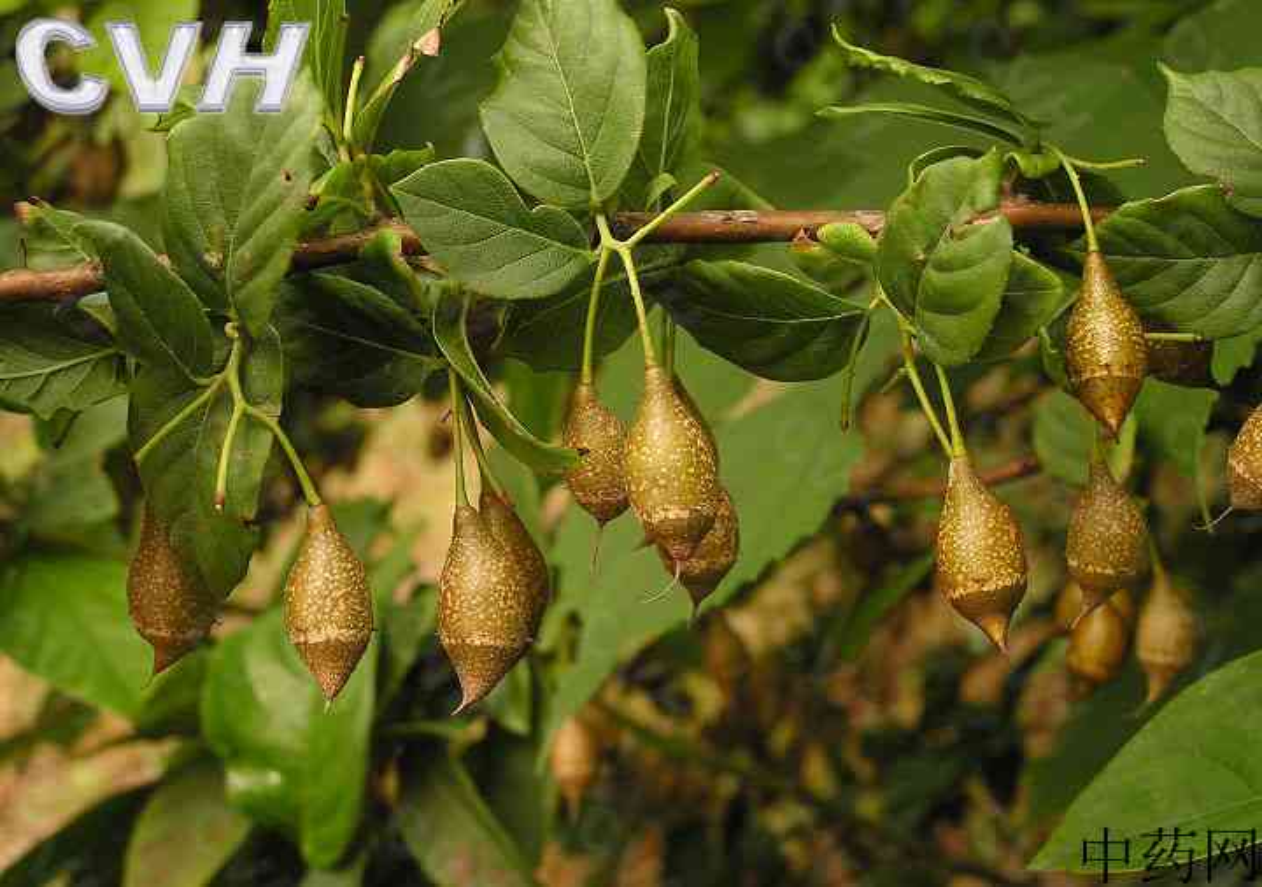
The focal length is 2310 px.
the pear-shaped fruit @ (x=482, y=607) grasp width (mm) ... 11
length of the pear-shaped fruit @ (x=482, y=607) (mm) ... 22
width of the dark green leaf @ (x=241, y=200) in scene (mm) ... 16
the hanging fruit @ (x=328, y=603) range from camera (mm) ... 268
